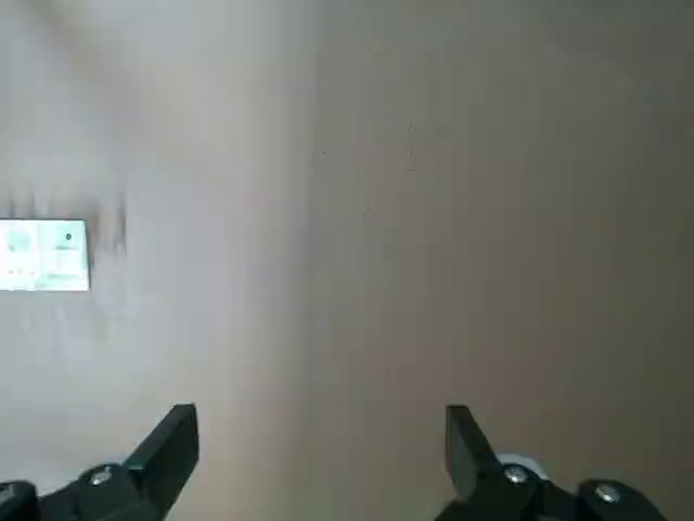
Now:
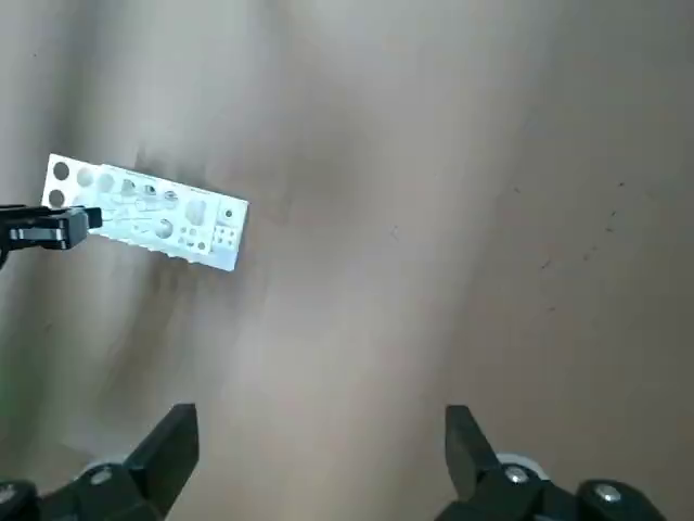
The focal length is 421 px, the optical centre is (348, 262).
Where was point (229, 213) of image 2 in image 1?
[69, 236]
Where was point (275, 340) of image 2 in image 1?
[145, 345]
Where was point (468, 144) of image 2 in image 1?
[272, 125]
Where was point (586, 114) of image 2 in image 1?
[365, 78]
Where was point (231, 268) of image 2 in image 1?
[86, 288]
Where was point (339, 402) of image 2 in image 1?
[219, 387]
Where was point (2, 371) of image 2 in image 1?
out of view
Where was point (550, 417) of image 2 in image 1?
[405, 351]
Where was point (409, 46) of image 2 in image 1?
[197, 47]
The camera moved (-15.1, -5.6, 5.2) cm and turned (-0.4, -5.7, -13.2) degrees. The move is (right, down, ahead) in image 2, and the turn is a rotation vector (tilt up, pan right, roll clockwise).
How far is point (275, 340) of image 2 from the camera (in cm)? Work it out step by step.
Match in image 1: (145, 345)
Lens distortion: small
With the camera's turn undone = (145, 345) rotated by (0.4, 5.7, 13.2) degrees = (182, 297)
Shift in x = 182 - 275 = -93 px
Pixels from centre = 182 - 348 = -166 px
Depth = (focal length × move right - pixels from centre × move ahead) / shift = (421 × (-15.1) - (-166) × 5.2) / (-93) = (-6357.1 - (-863.2)) / (-93) = -5493.9 / (-93) = 59.1 cm
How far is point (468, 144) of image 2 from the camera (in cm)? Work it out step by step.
Match in image 1: (272, 125)
Lens distortion: small
With the camera's turn undone = (272, 125) rotated by (0.4, 5.7, 13.2) degrees = (347, 114)
Shift in x = 347 - 468 = -121 px
Pixels from centre = 347 - 348 = -1 px
Depth = (focal length × move right - pixels from centre × move ahead) / shift = (421 × (-15.1) - (-1) × 5.2) / (-121) = (-6357.1 - (-5.2)) / (-121) = -6351.9 / (-121) = 52.5 cm
